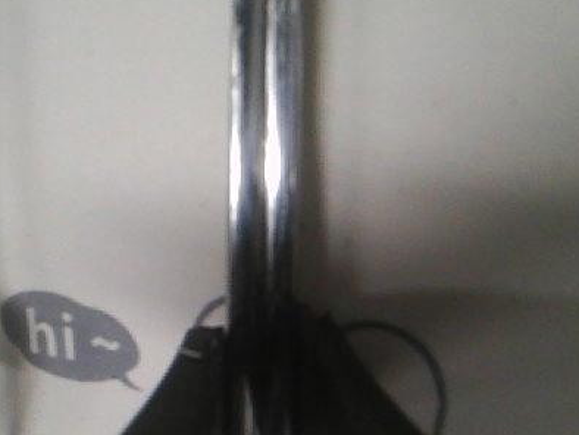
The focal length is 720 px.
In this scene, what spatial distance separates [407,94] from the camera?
11.3 centimetres

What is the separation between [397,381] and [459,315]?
0.053 ft

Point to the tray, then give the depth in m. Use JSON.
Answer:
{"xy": [522, 69], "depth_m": 0.107}

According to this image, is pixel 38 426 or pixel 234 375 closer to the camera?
pixel 234 375

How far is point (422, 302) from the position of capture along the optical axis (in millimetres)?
120

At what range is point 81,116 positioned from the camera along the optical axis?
0.132 meters

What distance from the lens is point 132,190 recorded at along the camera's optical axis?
5.22 inches

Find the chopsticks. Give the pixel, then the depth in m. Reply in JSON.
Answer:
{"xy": [265, 143], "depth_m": 0.119}

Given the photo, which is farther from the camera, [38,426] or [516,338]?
[38,426]

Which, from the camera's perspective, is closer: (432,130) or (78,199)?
(432,130)

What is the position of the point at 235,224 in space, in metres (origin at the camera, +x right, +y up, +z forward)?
(-0.009, -0.001, 0.124)

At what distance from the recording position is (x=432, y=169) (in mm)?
114

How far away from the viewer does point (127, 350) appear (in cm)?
14.2

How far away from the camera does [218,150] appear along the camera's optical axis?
0.410 ft

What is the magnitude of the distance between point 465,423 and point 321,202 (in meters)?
0.043

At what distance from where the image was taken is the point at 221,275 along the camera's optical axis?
131mm

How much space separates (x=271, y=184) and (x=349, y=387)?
0.040 meters

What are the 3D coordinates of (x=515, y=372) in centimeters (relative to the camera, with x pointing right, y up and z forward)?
(3.6, -2.4, 11.8)
